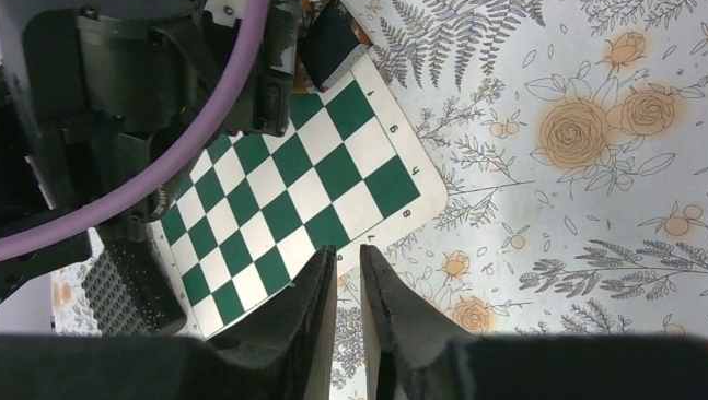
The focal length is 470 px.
Please compare the spot at (85,125) and the spot at (646,318) and say which is nearer to the camera.
the spot at (85,125)
Tell me how far into the scene the spot at (44,89) sits, measured from the camera. [centimeters]
17.1 centimetres
Checking: how far is the spot at (460,65) from my camera right now in centimeters?
33.6 centimetres
